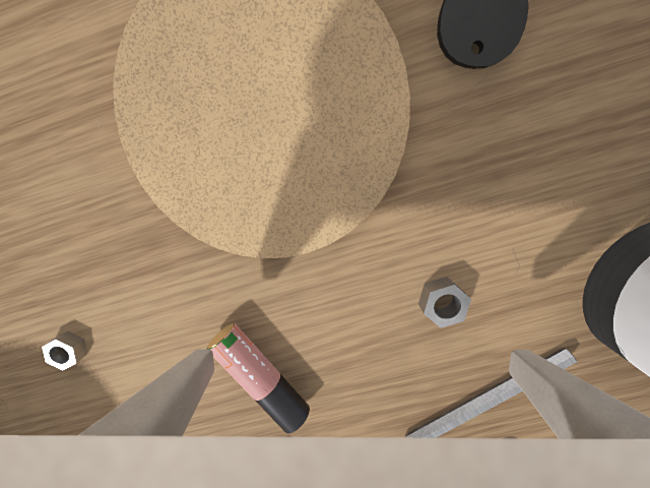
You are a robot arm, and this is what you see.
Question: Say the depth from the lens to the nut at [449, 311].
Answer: 12.9 cm

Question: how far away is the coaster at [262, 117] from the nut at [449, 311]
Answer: 10.1 cm

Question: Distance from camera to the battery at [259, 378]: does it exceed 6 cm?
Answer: yes

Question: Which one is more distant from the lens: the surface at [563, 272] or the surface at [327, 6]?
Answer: the surface at [563, 272]

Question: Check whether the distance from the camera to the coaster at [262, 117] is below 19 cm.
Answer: yes

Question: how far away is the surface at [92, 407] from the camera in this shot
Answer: 14.9 cm

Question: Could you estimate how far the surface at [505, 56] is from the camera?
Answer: 10.4 cm

